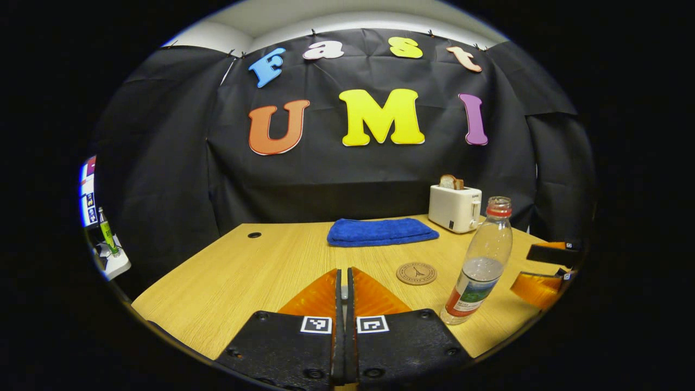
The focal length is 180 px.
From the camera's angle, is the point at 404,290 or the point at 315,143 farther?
the point at 315,143

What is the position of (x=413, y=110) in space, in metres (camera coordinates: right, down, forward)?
(0.277, -0.409, 0.586)

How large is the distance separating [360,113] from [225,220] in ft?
2.718

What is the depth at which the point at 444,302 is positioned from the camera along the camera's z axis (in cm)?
20.6

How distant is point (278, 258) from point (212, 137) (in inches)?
30.41

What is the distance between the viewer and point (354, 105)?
604mm

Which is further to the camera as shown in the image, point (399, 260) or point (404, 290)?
point (399, 260)

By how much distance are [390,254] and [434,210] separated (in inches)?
12.05

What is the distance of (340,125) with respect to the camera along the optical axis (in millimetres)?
626

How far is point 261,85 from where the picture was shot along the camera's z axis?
63.7 cm

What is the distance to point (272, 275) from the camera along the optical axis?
317 millimetres

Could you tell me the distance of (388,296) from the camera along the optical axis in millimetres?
99

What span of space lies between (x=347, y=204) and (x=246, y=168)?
473mm

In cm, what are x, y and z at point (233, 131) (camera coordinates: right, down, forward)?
(-53.7, -36.4, 64.8)

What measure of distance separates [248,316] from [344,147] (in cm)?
64.6

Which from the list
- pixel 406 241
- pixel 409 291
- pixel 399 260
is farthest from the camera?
pixel 406 241

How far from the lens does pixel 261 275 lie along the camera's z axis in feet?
1.021

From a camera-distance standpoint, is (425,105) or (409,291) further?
(425,105)

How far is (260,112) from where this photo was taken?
648 millimetres

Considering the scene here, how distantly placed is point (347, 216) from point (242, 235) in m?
0.408

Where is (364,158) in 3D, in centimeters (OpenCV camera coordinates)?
(6.9, -17.1, 63.0)

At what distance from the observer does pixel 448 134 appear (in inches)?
23.22

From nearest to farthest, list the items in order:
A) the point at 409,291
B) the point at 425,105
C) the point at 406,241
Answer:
the point at 409,291 → the point at 406,241 → the point at 425,105
